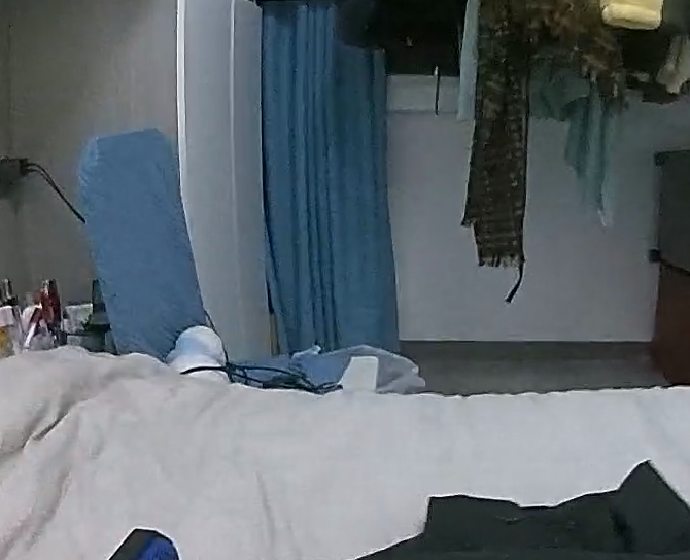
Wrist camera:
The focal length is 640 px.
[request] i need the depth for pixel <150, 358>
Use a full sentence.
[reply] The estimated depth of pixel <150, 358> from the camera is 1.00 m.
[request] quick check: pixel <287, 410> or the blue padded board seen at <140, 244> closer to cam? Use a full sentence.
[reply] Of pixel <287, 410> and the blue padded board seen at <140, 244>, the one in front from the camera's view is pixel <287, 410>.
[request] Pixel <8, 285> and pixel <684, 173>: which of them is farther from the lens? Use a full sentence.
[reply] Of pixel <8, 285> and pixel <684, 173>, the more remote from the camera is pixel <684, 173>.
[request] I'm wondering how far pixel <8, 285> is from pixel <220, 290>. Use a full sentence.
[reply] The direct distance between pixel <220, 290> and pixel <8, 285> works out to 0.55 m.
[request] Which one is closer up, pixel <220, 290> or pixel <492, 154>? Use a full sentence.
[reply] For pixel <220, 290> versus pixel <492, 154>, closer to the camera is pixel <492, 154>.
